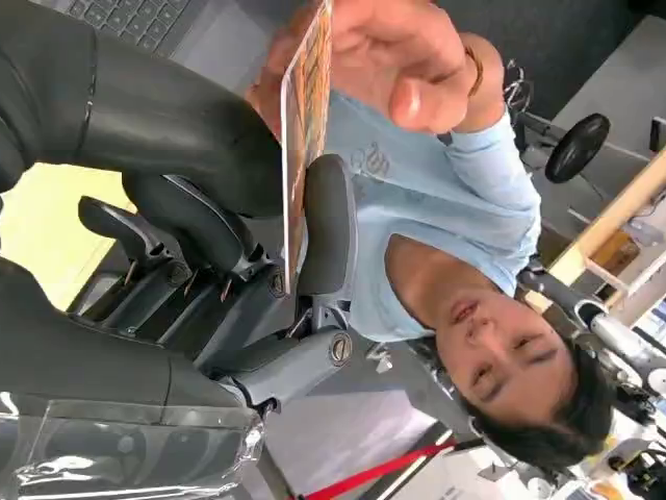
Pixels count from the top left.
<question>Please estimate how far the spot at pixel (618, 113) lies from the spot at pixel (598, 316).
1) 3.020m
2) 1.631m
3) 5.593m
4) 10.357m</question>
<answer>2</answer>
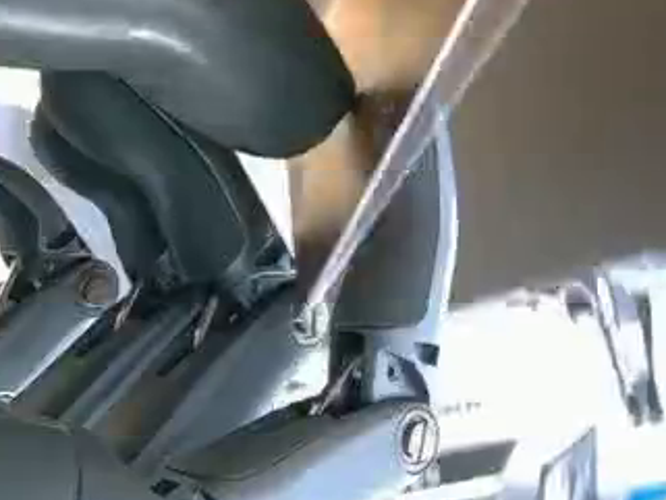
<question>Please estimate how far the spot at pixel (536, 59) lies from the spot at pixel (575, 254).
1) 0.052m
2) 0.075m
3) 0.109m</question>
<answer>2</answer>
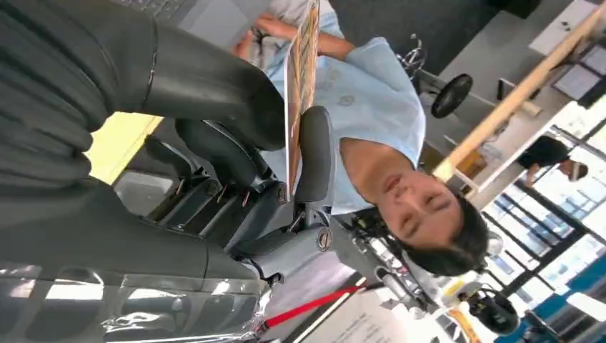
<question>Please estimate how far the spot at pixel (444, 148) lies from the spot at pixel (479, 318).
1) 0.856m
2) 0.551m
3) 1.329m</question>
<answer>3</answer>
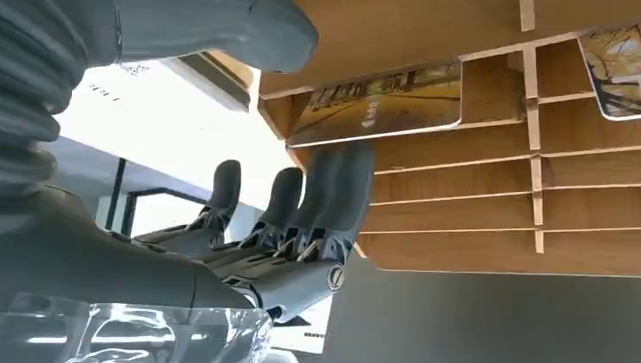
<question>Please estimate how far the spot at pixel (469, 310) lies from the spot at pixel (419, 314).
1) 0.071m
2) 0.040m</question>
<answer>2</answer>
